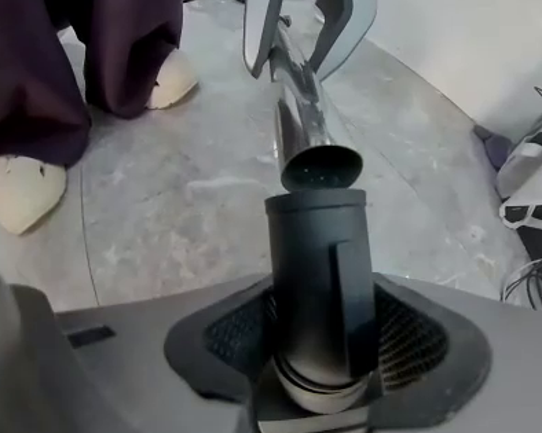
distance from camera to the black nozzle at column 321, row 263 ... 3.0 in.
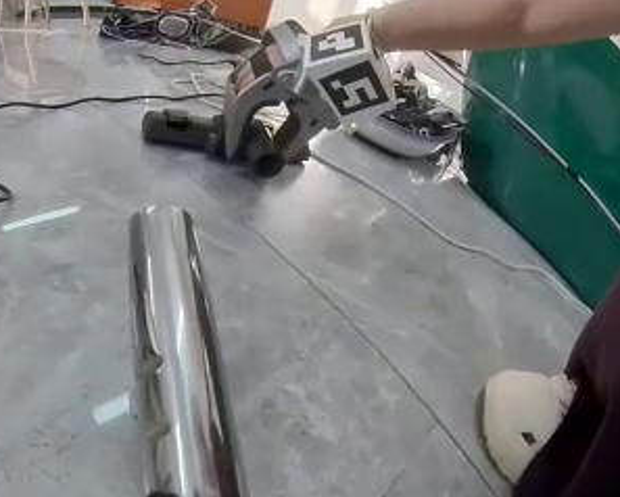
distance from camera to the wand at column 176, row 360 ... 3.7 in.
